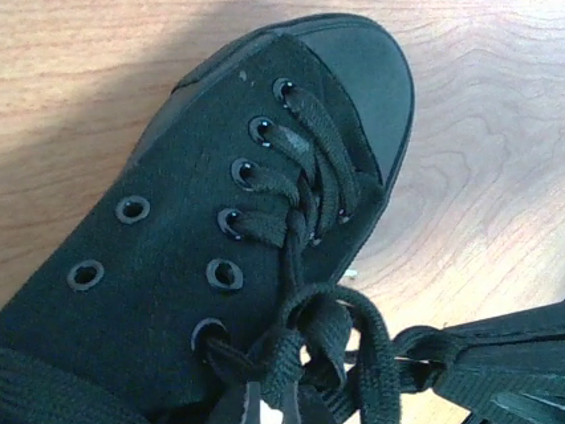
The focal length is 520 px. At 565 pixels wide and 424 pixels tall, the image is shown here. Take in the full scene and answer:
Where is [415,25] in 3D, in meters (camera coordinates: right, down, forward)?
(0.074, -0.104, 0.294)

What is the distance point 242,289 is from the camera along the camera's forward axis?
0.405ft

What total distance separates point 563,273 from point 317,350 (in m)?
0.383

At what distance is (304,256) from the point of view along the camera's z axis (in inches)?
6.52

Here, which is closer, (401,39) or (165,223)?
(165,223)

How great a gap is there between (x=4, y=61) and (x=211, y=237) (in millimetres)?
79

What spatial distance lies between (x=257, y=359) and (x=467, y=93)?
0.278 metres

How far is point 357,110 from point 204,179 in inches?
2.58

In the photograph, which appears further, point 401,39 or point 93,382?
point 401,39

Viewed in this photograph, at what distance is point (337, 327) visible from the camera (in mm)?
107

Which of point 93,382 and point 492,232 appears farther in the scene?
point 492,232

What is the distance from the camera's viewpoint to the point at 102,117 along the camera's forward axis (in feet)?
0.534

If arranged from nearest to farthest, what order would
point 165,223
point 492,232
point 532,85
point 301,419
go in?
point 301,419
point 165,223
point 492,232
point 532,85

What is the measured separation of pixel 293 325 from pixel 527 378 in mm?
61

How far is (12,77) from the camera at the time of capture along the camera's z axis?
14.5 cm

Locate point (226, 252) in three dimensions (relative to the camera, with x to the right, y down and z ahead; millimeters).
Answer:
(-14, 10, 128)

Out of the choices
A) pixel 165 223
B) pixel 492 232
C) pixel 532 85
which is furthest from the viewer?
pixel 532 85

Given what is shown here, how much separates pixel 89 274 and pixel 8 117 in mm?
61

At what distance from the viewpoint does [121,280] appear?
112 millimetres

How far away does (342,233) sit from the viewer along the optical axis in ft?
0.597

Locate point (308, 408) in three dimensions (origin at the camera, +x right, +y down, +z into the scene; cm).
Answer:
(0.4, 3.0, 7.9)

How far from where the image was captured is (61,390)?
3.38 inches

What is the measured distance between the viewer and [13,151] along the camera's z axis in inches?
5.65
